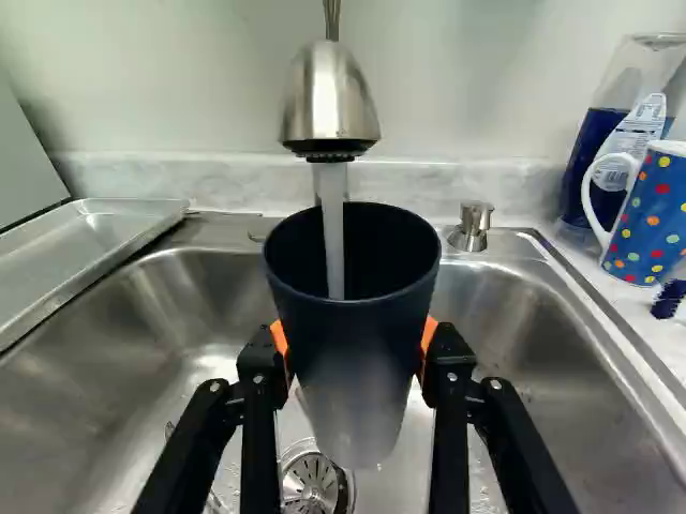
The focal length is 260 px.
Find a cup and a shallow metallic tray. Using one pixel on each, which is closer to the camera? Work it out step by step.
Cup: pixel (644, 245), depth ≈ 26.0 cm
Shallow metallic tray: pixel (58, 252), depth ≈ 34.8 cm
Comparison: 26.0 < 34.8
Closer to the camera: cup
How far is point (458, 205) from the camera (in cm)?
41.3
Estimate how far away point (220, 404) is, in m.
0.113
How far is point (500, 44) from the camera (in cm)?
31.8
